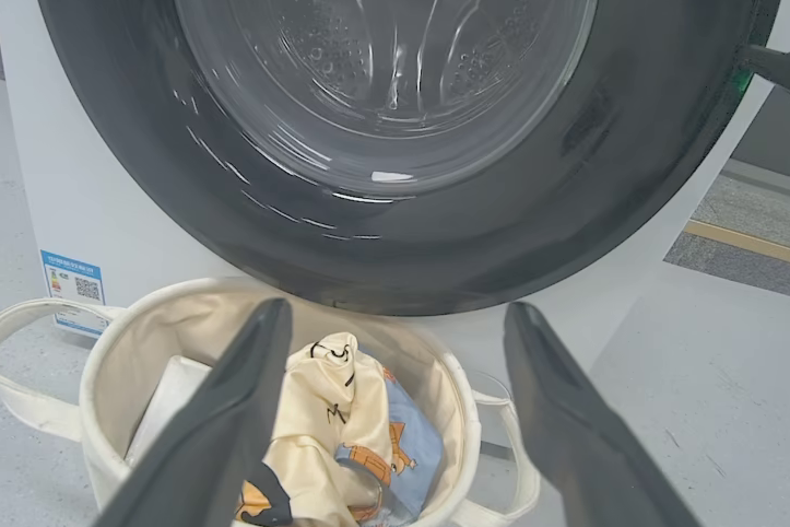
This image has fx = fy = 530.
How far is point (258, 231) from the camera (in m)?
0.462
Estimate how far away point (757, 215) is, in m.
1.276
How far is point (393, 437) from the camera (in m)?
0.430
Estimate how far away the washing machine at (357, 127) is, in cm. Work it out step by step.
Real size ≈ 64.0 cm
Edges: (14, 127), (745, 127)
Size in the image = 745 - 14 = 731 px
Distance from the camera = focal length × real size / size in the image = 530 × 64.0 / 731 = 46.4 cm
